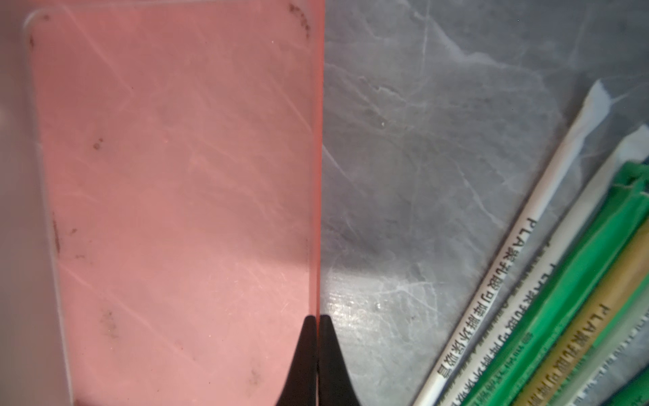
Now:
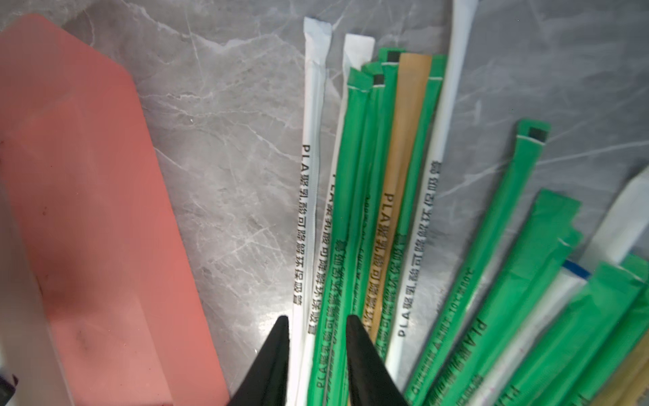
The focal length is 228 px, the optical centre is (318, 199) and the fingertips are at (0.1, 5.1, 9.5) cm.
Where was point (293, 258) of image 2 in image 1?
[453, 326]
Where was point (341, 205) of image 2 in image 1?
[549, 300]
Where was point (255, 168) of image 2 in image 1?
[443, 214]
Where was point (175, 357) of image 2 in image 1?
out of view
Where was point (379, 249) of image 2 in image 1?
[568, 355]
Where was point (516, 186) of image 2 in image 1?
out of view
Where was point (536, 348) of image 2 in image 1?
out of view
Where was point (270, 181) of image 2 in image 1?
[457, 235]
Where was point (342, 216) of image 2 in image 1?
[546, 310]
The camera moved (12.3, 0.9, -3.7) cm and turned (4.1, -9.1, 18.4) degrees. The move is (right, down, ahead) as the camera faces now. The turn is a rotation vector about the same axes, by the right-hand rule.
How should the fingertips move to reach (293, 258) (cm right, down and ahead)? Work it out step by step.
Match in image 1: (453, 326)
Lens distortion: small
Without the rotation = (453, 326) rotated by (-4.1, 9.1, -18.4) degrees = (558, 302)
Disparity in x = 558 − 293 = 265 px
Pixels from centre = 558 − 318 = 240 px
Depth = (focal length × move right − pixels from centre × move ahead) / disparity = (228 × 12.3 − 240 × (-3.7)) / 265 = (2804.4 − (-888)) / 265 = 3692.4 / 265 = 13.9 cm
Right of the camera ≈ -1.5 cm
Down from the camera ≈ 3.3 cm
Offset = (right, down, depth) − fingertips = (-1.5, 3.3, 13.9) − (0.1, 5.1, 9.5) = (-1.6, -1.8, 4.4) cm
If I closed now, would that point be between the fingertips? no
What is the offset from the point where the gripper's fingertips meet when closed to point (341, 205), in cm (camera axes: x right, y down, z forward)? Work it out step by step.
Match in image 1: (549, 300)
Lens distortion: small
Without the rotation = (549, 300) rotated by (-4.1, 9.1, -18.4) degrees = (676, 239)
Disparity in x = 676 − 341 = 335 px
Pixels from centre = 676 − 318 = 358 px
Depth = (focal length × move right − pixels from centre × move ahead) / disparity = (228 × 12.3 − 358 × (-3.7)) / 335 = (2804.4 − (-1324.6)) / 335 = 4129 / 335 = 12.3 cm
Right of the camera = (x − centre x) × depth / focal length = (341 − 318) × 12.3 / 228 = 1.2 cm
Down from the camera = (y − centre y) × depth / focal length = (205 − 199) × 12.3 / 228 = 0.3 cm
Offset = (right, down, depth) − fingertips = (1.2, 0.3, 12.3) − (0.1, 5.1, 9.5) = (1.1, -4.8, 2.8) cm
If I closed now, would that point be between the fingertips? no
